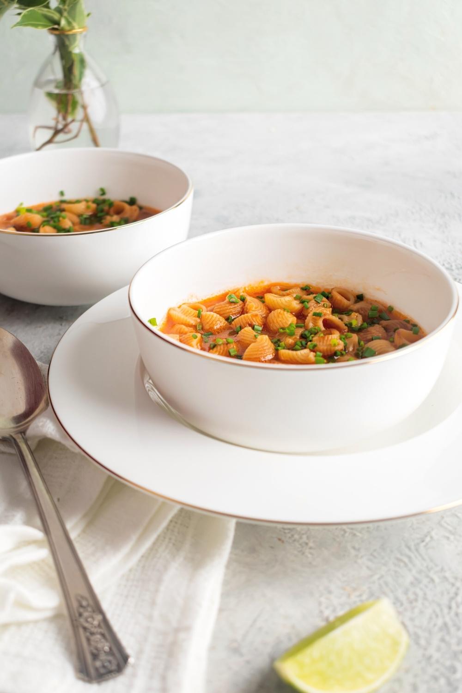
> If you measured straight from the spoon handle near (75, 585) to the shell pasta in broth near (290, 324) with a ruler, what would you get?
7.3 inches
> Depth reading at the shell pasta in broth near (290, 324)?
22.3 inches
> The glass vase near (71, 98) to pixel (367, 407), how far?
16.7 inches
> what depth is the glass vase near (71, 98) at
31.7 inches
> What's the distance from my viewpoint to the spoon handle near (75, 585)?
18.2 inches
> Quick one: depth of pixel (21, 167)?
28.8 inches
> What's the depth to pixel (271, 571)?
19.2 inches
